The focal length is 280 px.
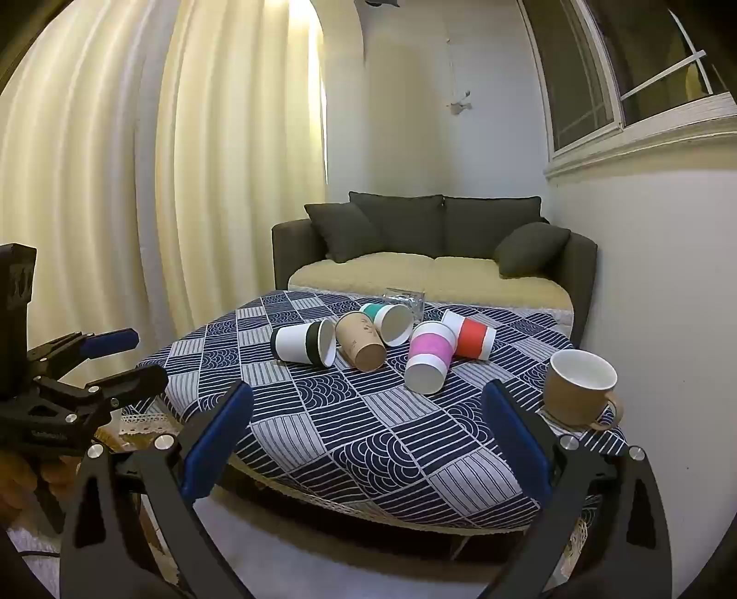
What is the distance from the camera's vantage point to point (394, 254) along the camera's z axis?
1389 millimetres

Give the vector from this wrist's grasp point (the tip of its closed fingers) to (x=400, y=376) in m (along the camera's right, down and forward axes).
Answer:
(0.049, 0.067, 0.277)

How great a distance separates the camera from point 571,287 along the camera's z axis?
0.837m

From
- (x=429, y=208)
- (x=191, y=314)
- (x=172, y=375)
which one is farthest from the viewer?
(x=429, y=208)

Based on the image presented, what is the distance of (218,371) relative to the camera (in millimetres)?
404

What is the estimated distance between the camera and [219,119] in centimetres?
91.6

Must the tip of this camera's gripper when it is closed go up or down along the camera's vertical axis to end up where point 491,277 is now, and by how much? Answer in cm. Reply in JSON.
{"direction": "up", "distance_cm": 14.4}

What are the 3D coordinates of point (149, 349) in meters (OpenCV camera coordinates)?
(-0.751, 0.151, 0.760)

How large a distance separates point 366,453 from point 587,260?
97.7 centimetres

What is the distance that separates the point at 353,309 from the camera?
67.7 centimetres

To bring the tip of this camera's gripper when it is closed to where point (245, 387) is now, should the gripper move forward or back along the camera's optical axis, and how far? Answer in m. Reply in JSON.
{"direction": "back", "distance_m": 0.023}

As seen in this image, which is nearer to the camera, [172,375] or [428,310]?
[172,375]

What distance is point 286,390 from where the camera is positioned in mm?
367

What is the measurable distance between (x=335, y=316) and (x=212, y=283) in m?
0.763

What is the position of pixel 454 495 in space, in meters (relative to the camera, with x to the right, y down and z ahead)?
(0.089, 0.190, 0.229)

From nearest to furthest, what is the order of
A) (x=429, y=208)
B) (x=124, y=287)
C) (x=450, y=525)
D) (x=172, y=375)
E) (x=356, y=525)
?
1. (x=450, y=525)
2. (x=172, y=375)
3. (x=356, y=525)
4. (x=124, y=287)
5. (x=429, y=208)

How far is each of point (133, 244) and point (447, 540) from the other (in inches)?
46.26

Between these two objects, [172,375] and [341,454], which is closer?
[341,454]

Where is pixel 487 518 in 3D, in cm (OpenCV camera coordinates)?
(13.2, 23.0, 22.1)

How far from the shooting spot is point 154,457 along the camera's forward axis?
58 millimetres

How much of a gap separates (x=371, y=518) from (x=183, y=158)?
1.223 m

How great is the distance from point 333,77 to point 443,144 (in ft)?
2.971

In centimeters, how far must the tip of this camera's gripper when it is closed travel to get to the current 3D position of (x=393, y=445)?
17.9

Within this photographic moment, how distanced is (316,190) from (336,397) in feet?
5.549

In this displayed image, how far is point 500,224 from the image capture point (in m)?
1.245

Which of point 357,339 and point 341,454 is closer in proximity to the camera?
point 341,454

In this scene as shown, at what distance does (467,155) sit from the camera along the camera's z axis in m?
1.365
